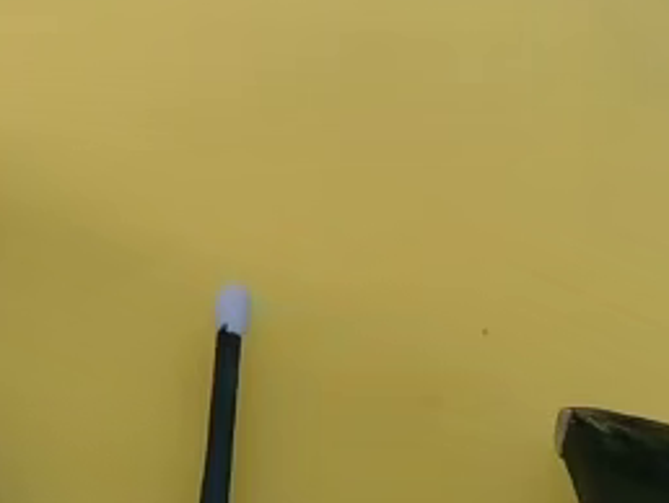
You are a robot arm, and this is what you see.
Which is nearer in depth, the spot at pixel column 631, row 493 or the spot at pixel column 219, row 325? spot at pixel column 631, row 493
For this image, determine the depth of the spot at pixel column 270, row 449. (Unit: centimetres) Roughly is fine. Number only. 11
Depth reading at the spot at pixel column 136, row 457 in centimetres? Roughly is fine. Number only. 11
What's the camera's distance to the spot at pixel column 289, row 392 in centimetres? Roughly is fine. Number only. 12
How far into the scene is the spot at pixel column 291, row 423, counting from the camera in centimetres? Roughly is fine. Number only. 12
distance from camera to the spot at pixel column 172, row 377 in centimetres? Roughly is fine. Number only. 12
